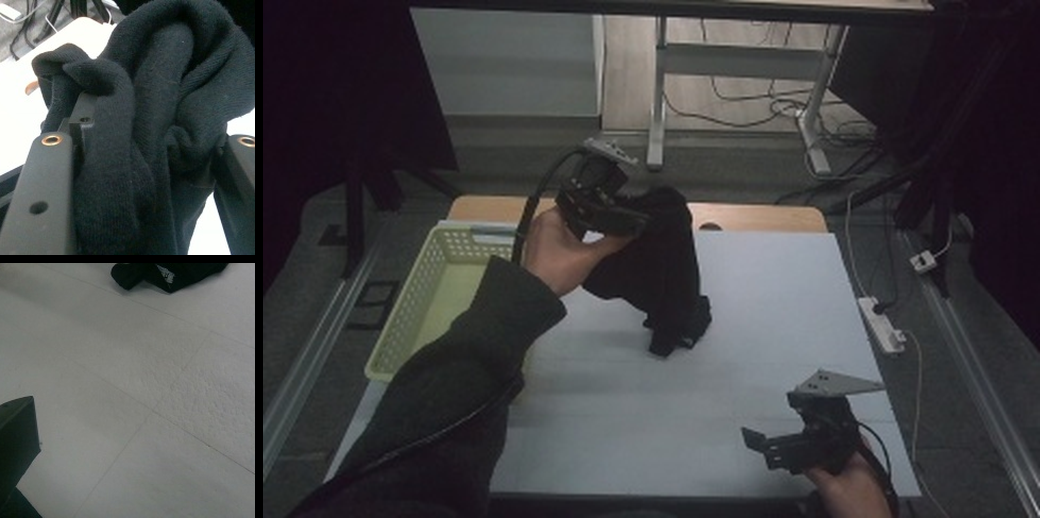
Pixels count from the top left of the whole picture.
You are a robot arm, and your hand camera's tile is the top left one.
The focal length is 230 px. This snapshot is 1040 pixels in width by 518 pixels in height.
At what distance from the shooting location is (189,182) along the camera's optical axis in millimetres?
89

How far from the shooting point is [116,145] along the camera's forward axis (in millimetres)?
71

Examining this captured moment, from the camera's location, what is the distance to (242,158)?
7.1cm

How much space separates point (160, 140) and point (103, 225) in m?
0.034

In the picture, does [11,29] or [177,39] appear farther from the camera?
[11,29]

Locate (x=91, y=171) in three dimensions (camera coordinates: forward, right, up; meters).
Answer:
(0.068, -0.010, -0.013)

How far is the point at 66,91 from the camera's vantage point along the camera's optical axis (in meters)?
0.101

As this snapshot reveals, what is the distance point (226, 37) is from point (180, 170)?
58 millimetres

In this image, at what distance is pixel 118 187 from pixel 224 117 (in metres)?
0.049

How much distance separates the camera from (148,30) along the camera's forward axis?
91mm

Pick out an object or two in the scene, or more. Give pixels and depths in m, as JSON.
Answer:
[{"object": "cloth", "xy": [151, 80], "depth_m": 0.086}]

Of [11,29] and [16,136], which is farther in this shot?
[11,29]

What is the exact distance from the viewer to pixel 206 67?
3.68 inches

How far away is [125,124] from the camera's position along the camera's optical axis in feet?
0.249

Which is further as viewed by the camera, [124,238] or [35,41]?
[35,41]

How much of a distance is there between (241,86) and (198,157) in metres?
0.035

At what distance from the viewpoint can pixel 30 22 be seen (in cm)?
177.0

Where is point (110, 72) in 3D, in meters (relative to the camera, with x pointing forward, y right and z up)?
(0.086, -0.006, 0.020)
